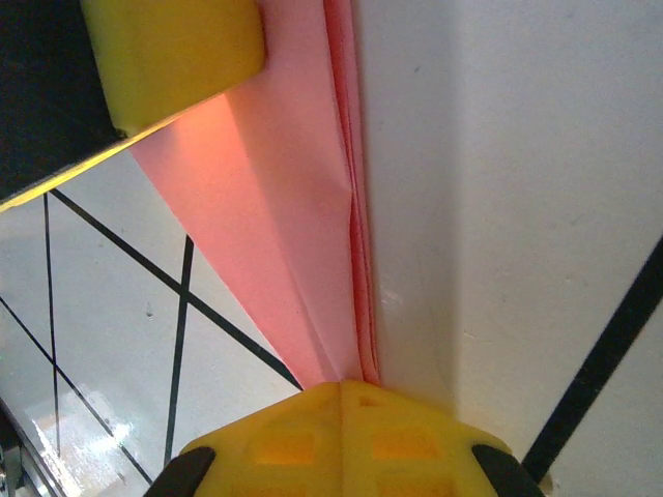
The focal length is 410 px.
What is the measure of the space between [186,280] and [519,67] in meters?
0.103

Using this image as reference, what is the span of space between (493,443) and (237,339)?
0.243 ft

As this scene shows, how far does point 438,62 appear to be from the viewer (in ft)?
0.222

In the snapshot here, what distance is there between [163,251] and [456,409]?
0.320 ft

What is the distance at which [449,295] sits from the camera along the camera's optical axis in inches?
2.97

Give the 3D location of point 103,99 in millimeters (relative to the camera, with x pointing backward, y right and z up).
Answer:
(-61, -34, 23)

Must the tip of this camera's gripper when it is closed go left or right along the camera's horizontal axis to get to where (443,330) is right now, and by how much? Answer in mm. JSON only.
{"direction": "right", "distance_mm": 19}

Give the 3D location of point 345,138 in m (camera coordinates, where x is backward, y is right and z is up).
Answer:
(-0.080, 0.003, 0.022)

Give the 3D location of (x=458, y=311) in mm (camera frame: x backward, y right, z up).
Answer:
(-75, 23, -11)

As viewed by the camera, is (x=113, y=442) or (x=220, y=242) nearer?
(x=220, y=242)

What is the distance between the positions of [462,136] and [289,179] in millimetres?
38

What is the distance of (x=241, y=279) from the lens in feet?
0.355

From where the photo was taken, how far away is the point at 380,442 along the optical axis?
0.226ft

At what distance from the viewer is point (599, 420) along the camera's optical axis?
6.4 centimetres

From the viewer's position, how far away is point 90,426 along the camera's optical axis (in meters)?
0.203

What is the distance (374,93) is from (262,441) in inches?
2.56

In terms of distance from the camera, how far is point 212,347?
0.124m

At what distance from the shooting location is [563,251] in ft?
0.206

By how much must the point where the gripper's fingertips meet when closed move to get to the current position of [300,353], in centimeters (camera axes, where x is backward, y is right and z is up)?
(-0.8, -1.0, 0.9)

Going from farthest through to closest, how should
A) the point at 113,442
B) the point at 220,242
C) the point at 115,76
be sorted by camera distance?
the point at 113,442 > the point at 220,242 > the point at 115,76

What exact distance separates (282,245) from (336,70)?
40mm

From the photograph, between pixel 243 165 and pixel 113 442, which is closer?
pixel 243 165

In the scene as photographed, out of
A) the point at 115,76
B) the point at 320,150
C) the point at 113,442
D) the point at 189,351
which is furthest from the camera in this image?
the point at 113,442

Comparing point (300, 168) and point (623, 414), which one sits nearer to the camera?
point (623, 414)

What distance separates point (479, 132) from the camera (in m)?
0.066

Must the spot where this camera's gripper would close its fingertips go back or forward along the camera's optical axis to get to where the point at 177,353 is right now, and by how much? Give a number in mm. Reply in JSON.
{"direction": "forward", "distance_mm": 44}

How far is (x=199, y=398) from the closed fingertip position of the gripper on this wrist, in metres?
0.064
